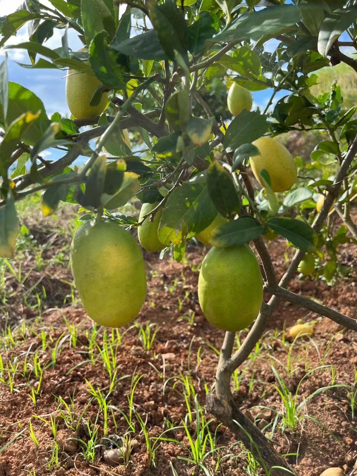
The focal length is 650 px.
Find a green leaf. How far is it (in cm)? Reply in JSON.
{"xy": [259, 23], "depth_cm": 55.4}
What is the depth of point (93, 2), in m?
0.590
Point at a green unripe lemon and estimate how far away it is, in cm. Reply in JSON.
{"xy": [108, 272], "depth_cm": 55.7}
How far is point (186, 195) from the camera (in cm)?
61.2
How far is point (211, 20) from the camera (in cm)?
59.3
